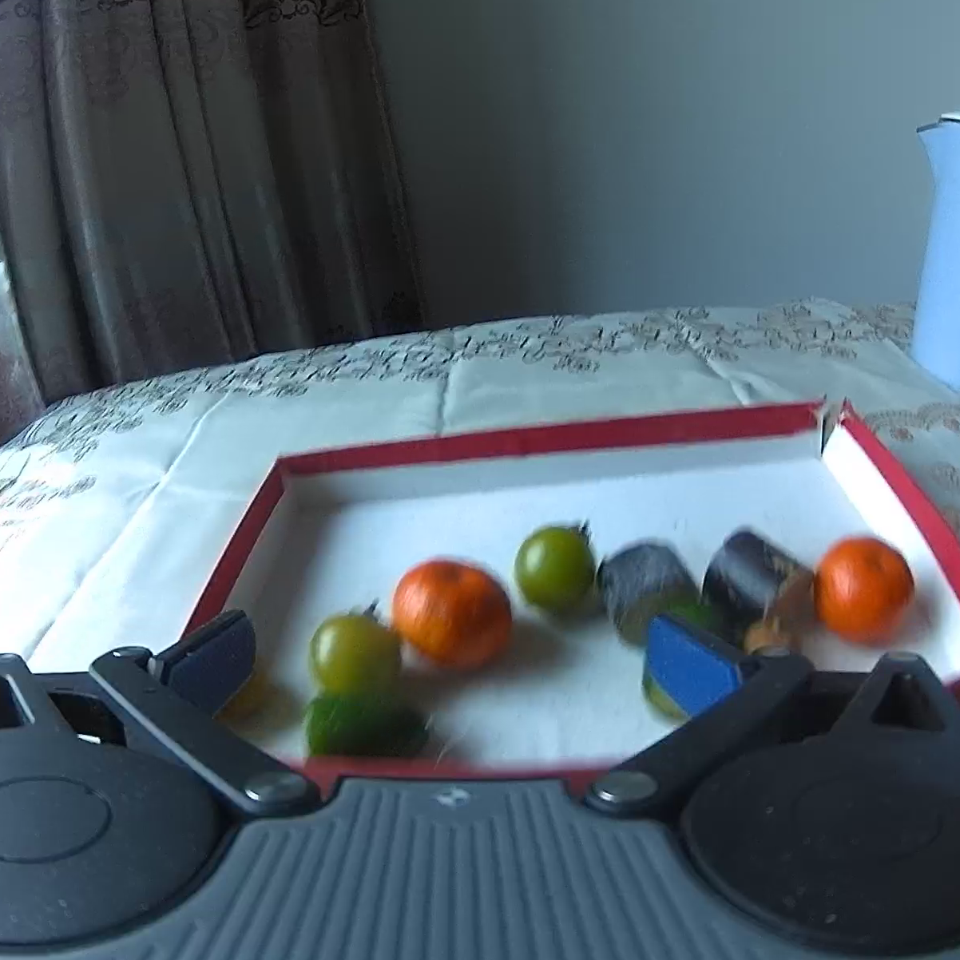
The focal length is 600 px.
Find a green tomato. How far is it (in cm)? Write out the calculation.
Location: (555, 565)
Endpoints: (555, 525), (555, 612)
Span in the image = 612 − 525 = 87 px
Real span ≈ 3.5 cm
Distance = focal length × real span / span in the image = 600 × 3.5 / 87 = 24.1 cm
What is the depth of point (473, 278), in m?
1.23
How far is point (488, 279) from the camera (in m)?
1.21
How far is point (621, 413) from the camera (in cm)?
38.7
